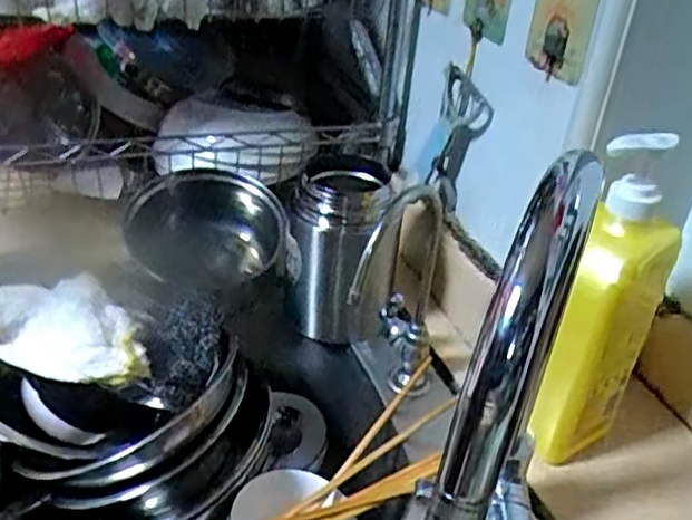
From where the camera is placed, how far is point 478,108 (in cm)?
63.8

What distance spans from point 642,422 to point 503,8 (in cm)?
40.8

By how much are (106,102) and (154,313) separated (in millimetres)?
331

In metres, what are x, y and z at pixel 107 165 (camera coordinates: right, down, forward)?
(-0.264, -0.104, 0.792)

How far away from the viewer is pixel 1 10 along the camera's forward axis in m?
0.661

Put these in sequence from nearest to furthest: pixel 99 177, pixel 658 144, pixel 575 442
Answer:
pixel 658 144 < pixel 575 442 < pixel 99 177

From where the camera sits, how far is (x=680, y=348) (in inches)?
26.30

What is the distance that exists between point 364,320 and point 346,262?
0.062m

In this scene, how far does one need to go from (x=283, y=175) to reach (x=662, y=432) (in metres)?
0.482

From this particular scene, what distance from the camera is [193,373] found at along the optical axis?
61.4 cm

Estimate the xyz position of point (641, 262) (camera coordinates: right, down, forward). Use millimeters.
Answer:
(207, 2, 503)

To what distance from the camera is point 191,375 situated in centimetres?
60.2

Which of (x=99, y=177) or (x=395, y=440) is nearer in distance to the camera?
(x=395, y=440)

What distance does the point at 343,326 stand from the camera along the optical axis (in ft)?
2.374

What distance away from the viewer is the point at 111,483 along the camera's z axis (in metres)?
0.590

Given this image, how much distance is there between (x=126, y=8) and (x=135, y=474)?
43.1cm

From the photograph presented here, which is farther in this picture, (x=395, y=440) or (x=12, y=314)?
(x=395, y=440)

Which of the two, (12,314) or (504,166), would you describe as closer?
(12,314)

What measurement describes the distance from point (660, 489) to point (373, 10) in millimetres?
598

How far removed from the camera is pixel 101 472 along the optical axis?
588 mm

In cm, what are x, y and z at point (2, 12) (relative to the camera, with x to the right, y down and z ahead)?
(-31.8, -22.8, 66.3)

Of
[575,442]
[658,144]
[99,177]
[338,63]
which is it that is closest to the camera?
[658,144]

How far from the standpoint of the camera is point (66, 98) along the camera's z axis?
86.4 centimetres
